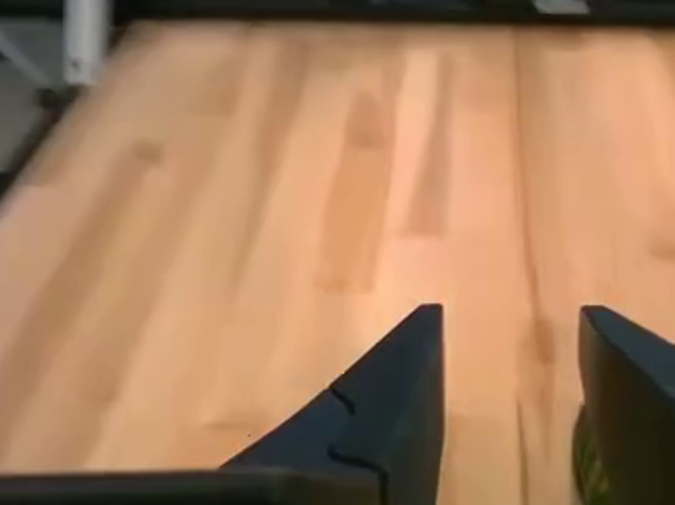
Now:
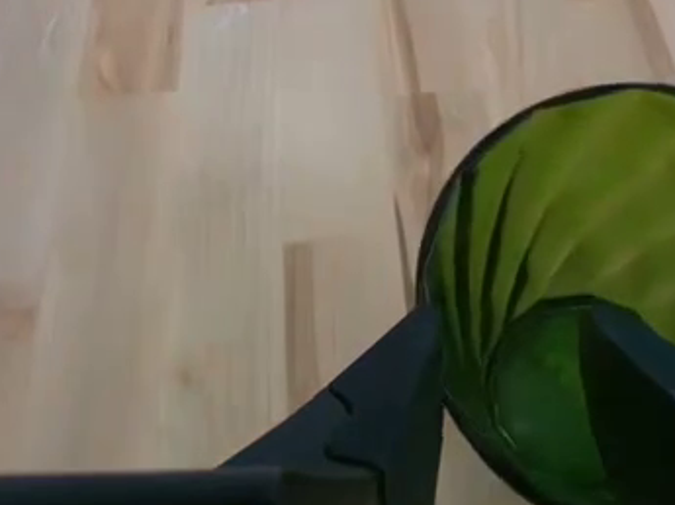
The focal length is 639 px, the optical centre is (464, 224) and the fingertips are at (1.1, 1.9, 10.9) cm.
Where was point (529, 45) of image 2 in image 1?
[620, 292]
